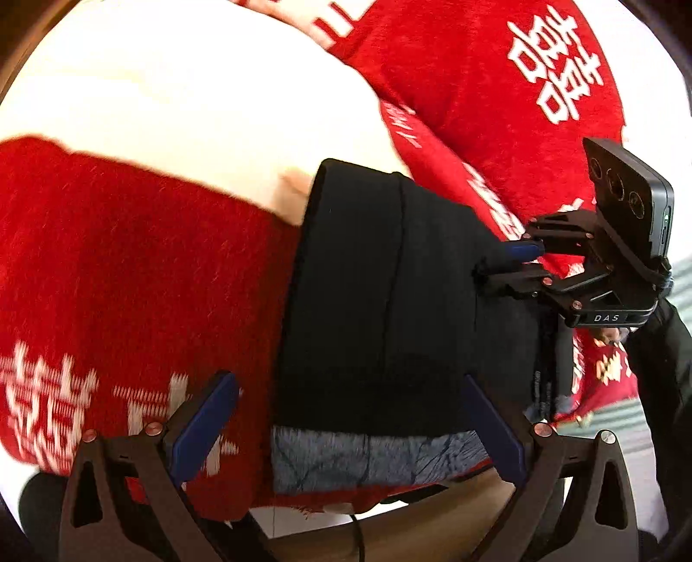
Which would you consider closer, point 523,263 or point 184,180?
point 184,180

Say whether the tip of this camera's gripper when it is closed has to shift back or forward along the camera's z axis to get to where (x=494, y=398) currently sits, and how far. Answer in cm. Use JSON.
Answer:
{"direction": "back", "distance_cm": 5.0}

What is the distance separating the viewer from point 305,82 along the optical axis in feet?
0.704

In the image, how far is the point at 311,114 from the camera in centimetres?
19.8

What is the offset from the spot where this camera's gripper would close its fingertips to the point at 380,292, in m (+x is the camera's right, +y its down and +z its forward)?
(0.017, -0.034, 0.003)

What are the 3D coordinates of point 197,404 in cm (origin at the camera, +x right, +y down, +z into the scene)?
(-5.4, 4.1, 7.9)

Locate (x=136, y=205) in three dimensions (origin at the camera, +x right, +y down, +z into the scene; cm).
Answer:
(-10.2, -4.2, 9.3)

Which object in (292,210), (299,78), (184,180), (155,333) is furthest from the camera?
(299,78)

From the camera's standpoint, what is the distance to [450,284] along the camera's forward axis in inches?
6.00

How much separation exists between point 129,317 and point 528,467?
152 mm

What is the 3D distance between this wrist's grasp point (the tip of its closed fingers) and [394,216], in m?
0.083

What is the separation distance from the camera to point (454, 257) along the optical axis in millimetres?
159

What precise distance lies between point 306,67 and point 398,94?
21.7 cm

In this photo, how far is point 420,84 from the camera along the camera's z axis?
0.349m

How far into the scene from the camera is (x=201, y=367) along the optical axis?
0.100m

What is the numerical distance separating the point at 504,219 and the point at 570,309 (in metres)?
0.430

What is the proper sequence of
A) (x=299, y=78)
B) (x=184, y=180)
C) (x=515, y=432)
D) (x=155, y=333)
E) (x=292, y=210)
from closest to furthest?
(x=515, y=432) < (x=155, y=333) < (x=184, y=180) < (x=292, y=210) < (x=299, y=78)

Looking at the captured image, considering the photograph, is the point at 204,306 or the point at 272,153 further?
the point at 272,153

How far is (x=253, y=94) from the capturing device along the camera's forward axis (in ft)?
0.525

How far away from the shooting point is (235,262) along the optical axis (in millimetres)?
122

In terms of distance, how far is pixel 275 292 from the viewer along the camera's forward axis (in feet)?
0.434

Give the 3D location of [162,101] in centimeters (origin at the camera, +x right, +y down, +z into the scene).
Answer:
(-12.0, -12.3, 10.7)

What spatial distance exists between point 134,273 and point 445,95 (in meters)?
0.512

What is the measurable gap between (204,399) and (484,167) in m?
0.618

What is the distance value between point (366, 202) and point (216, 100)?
136mm

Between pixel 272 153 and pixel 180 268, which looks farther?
pixel 272 153

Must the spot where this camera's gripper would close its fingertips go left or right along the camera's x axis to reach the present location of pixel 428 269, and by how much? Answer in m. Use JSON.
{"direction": "right", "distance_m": 0.046}
